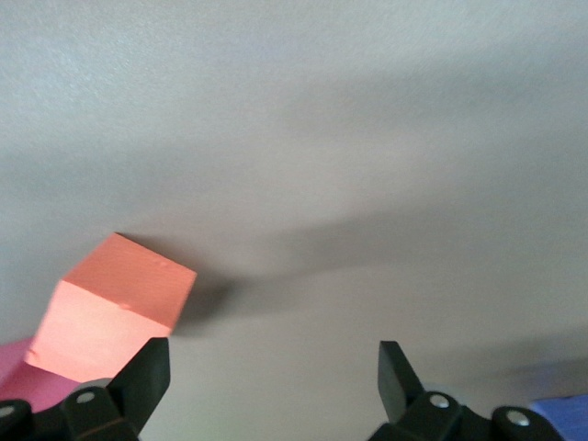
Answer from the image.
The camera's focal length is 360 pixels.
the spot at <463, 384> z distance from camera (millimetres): 287
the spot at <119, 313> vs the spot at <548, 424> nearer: spot at <548, 424>
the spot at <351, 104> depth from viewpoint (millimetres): 204
